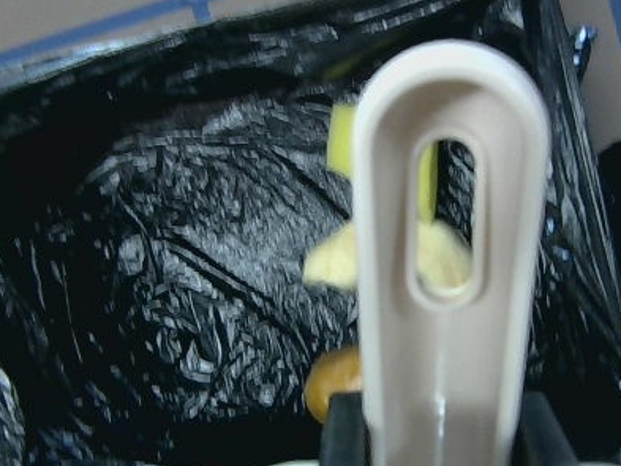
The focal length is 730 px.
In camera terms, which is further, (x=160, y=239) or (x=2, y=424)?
(x=160, y=239)

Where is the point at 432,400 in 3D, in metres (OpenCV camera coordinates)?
(0.024, 0.033, 0.142)

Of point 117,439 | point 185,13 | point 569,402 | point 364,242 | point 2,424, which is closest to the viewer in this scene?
point 364,242

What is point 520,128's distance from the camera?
118 millimetres

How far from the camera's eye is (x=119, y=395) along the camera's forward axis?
17.80 inches

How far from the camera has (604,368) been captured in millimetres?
357

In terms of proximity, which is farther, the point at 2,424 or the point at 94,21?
the point at 94,21

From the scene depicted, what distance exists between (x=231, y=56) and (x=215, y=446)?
228 mm

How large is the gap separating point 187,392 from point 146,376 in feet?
0.089

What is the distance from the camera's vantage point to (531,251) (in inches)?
4.93

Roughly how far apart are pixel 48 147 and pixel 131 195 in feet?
0.174

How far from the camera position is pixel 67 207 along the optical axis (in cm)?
45.7

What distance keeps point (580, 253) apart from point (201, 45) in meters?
0.226

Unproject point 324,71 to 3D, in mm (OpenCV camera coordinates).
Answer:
(8, -89, 412)

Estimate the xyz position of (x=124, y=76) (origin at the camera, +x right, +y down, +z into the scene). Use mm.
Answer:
(-101, -85, 416)

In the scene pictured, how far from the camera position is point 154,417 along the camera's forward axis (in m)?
0.450

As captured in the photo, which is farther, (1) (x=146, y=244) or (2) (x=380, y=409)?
(1) (x=146, y=244)

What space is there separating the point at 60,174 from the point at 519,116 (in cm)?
38.0

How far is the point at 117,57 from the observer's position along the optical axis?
405 millimetres

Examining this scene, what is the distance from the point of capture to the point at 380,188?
0.126 metres

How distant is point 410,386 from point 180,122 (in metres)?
0.333

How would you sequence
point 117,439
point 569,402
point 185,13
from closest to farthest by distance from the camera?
point 569,402 → point 117,439 → point 185,13

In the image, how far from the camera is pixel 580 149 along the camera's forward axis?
1.154 feet
